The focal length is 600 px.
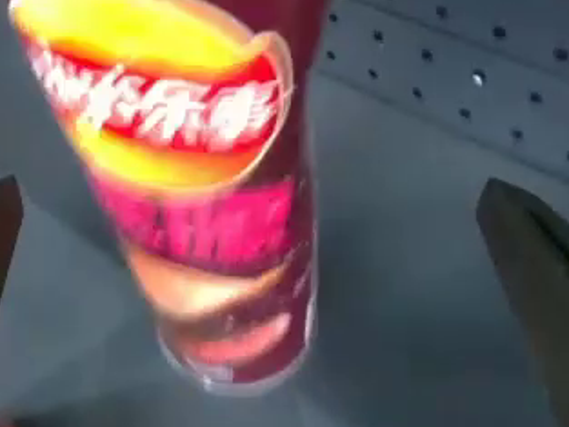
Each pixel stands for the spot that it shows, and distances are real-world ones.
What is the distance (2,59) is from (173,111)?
258 mm

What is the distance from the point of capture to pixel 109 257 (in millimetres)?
253

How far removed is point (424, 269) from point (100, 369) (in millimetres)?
133

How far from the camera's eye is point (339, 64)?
0.303 metres

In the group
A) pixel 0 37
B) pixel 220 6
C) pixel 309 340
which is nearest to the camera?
pixel 220 6

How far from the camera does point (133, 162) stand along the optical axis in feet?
0.396

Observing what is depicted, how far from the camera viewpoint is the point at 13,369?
0.226 metres

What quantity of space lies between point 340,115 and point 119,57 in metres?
0.203

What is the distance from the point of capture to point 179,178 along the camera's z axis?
0.124 meters

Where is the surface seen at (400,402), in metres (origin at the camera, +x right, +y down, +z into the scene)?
(0.040, 0.066, 0.216)

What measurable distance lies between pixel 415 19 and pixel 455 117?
0.049 meters

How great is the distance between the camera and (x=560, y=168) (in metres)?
0.269

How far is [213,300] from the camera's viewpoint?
16.4 centimetres

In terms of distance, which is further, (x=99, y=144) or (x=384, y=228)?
(x=384, y=228)

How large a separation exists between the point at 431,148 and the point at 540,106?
46 millimetres

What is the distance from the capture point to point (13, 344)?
0.759 ft

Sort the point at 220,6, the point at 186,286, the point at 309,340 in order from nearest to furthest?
the point at 220,6 < the point at 186,286 < the point at 309,340

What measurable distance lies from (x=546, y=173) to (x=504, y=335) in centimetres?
8.3

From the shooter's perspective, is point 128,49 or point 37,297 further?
point 37,297

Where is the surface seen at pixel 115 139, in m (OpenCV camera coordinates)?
(-0.034, -0.015, 0.116)

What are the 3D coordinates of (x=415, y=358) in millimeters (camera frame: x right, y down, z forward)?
(46, 53, 225)

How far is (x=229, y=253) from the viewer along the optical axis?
147 mm

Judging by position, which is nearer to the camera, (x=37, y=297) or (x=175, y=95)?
(x=175, y=95)
